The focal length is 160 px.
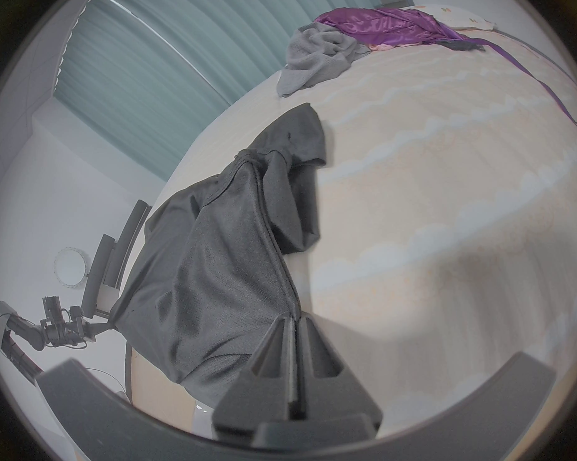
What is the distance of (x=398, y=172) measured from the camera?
0.291 ft

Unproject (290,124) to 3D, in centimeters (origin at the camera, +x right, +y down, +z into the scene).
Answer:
(0.2, -10.3, 14.1)

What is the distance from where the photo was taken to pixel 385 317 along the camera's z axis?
6.2 centimetres

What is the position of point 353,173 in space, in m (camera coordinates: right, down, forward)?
(0.047, -0.041, 0.109)

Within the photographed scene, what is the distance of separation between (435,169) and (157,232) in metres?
0.48

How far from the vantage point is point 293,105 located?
0.778 ft

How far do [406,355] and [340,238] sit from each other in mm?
69

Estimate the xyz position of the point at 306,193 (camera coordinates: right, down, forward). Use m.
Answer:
(0.014, -0.029, 0.123)

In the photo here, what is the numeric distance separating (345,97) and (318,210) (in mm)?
175

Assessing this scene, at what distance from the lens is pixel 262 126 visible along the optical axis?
0.27 meters

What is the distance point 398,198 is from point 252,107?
1.761 ft

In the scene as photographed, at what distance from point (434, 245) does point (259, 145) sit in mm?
169

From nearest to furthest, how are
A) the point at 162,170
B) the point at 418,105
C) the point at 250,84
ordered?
the point at 418,105, the point at 250,84, the point at 162,170

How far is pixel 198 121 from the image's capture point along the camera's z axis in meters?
1.38

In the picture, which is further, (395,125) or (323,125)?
(323,125)

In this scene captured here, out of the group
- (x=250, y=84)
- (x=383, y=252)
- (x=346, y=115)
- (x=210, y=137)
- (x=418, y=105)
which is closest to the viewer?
(x=383, y=252)

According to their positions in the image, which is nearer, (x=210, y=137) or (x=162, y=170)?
(x=210, y=137)

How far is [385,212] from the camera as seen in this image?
8.4 cm

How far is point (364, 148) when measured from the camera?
0.373 feet

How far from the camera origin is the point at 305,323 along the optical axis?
75 mm

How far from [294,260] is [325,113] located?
7.11 inches

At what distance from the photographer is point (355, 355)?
0.197 ft

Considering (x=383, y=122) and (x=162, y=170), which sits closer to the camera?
(x=383, y=122)
